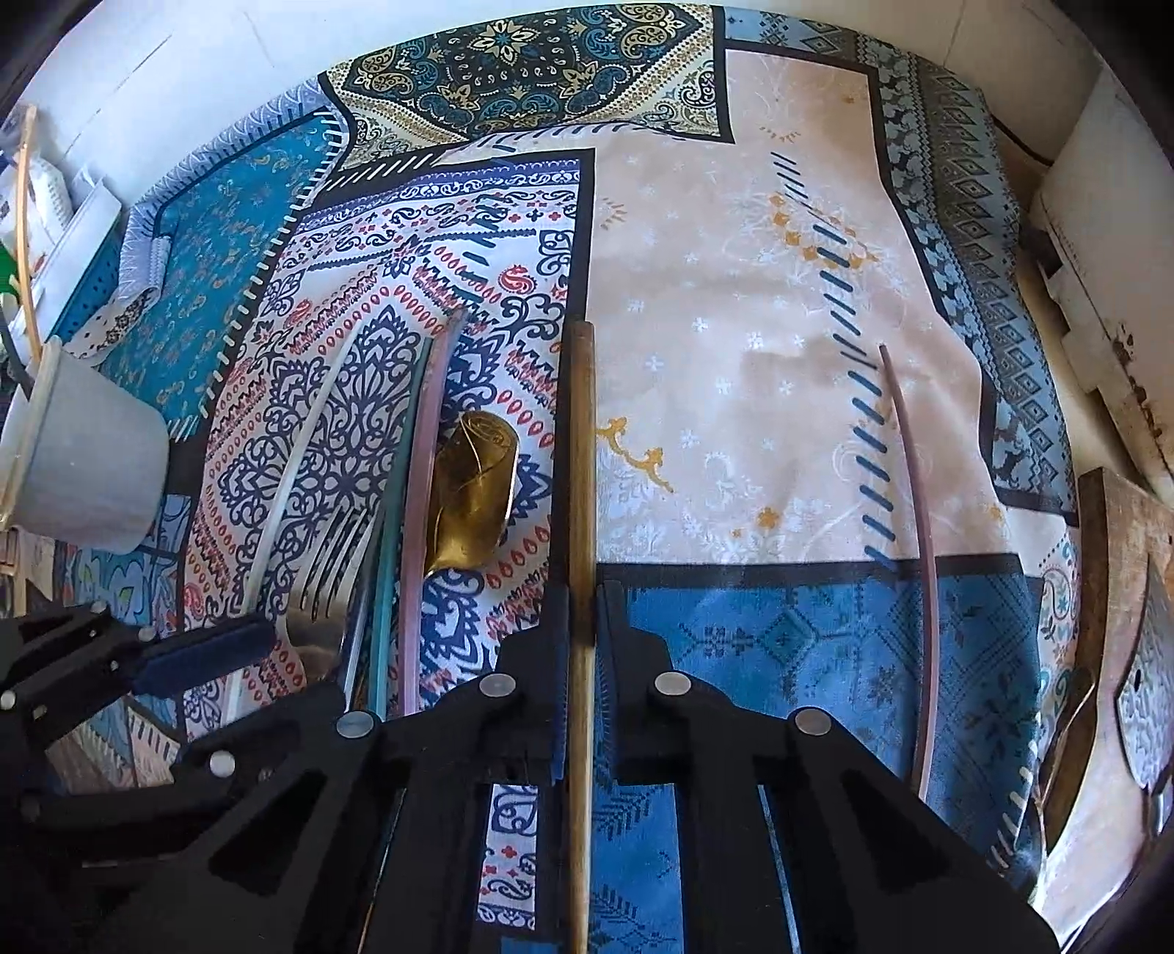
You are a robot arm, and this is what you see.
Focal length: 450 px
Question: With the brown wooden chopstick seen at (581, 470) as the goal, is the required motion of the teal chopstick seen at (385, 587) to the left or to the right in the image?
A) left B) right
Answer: B) right

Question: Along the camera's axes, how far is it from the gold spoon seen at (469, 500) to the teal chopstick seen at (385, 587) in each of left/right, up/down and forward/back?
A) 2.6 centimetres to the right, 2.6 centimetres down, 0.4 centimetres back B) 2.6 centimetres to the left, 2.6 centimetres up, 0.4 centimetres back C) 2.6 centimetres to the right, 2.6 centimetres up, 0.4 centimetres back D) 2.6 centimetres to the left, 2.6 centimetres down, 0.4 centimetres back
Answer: D) 2.6 centimetres to the left, 2.6 centimetres down, 0.4 centimetres back

